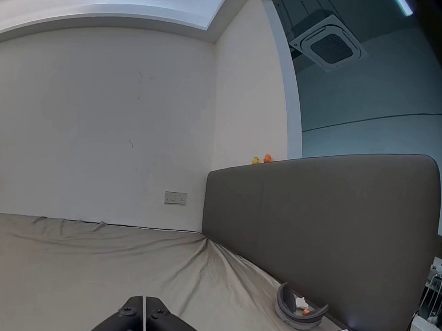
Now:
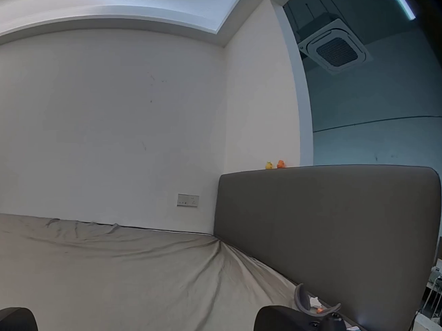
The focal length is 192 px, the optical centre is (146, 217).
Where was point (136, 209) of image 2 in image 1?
[123, 207]
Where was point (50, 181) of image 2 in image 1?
[38, 179]
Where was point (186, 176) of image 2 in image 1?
[174, 174]
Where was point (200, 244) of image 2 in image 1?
[185, 241]
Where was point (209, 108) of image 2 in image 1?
[198, 105]
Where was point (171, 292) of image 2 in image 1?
[147, 289]
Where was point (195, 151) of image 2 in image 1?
[182, 148]
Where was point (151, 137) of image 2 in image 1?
[138, 135]
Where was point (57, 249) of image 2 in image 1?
[39, 246]
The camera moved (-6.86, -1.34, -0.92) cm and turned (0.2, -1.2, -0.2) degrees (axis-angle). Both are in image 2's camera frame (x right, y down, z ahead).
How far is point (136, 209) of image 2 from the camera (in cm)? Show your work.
Match in image 1: (123, 207)
Lens distortion: small
With the camera's turn undone = (123, 207) rotated by (-0.2, 1.2, 0.2) degrees = (127, 208)
Disparity in x = 127 - 136 = -9 px, too small to triangulate
Depth ≈ 148.2 cm
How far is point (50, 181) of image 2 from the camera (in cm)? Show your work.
Match in image 1: (38, 179)
Lens distortion: too large to triangulate
Depth ≈ 139.7 cm
